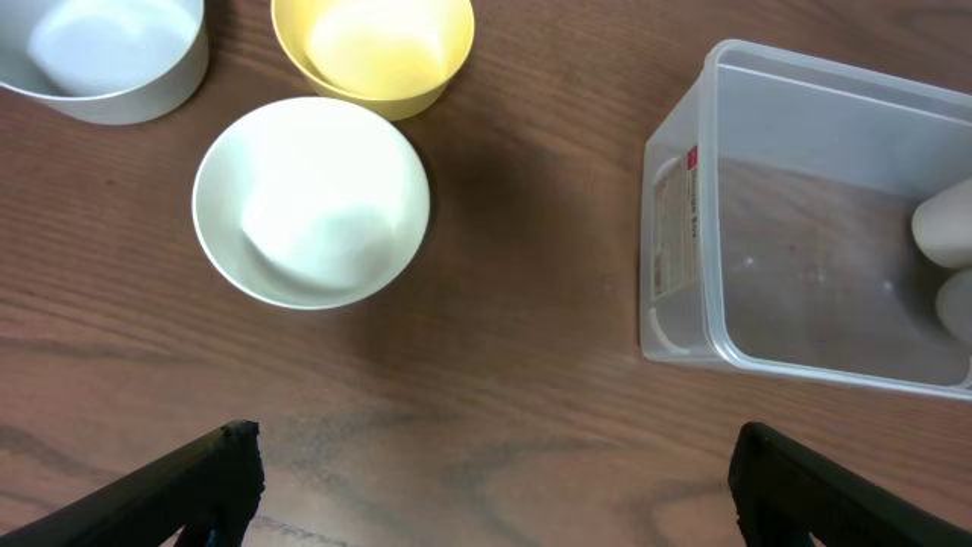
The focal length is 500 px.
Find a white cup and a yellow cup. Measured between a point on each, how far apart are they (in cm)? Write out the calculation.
White cup: at (943, 215), depth ≈ 35.4 cm
Yellow cup: at (375, 50), depth ≈ 33.9 cm
Offset in the image plane ≈ 42.3 cm
Depth offset = 35.4 - 33.9 = 1.5 cm
Straight-line distance = √(offset in the image plane² + depth offset²) = √(42.3² + 1.5²) = 42.3 cm
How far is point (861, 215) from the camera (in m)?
0.39
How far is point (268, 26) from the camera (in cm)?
32.9
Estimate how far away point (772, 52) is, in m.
0.28
